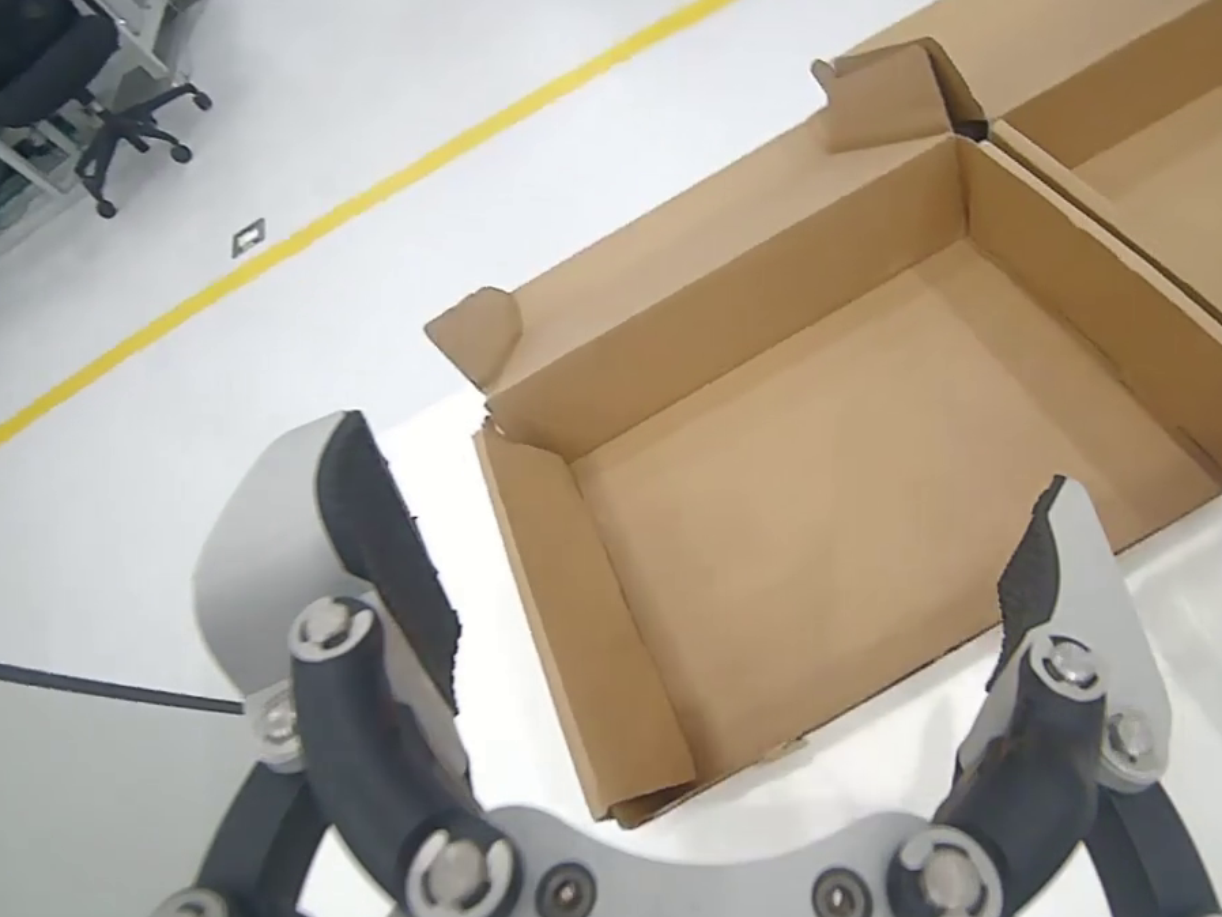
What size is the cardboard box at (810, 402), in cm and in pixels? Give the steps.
True size ≈ 32.2 cm
Edges: (516, 574), (1103, 231)
Apparent size = √((1103 − 516)² + (574 − 231)²) = 680 px
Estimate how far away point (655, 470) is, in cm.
39.1
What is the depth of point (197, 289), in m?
1.966
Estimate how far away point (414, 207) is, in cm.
181.4
